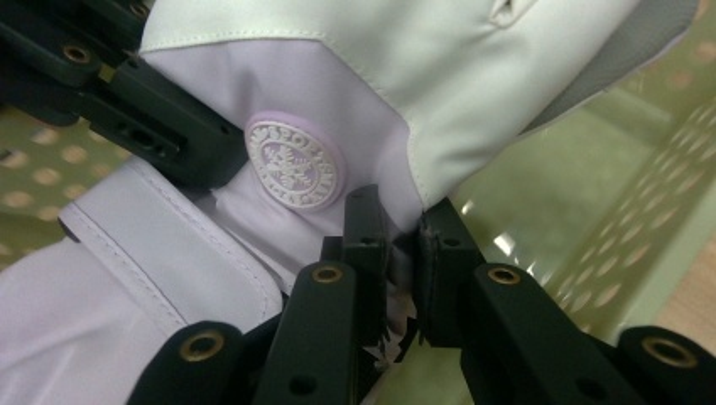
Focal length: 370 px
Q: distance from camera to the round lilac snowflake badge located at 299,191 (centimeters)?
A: The round lilac snowflake badge located at 299,191 sits about 9.5 centimeters away.
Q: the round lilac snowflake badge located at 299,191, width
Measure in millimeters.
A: Roughly 27 millimeters.
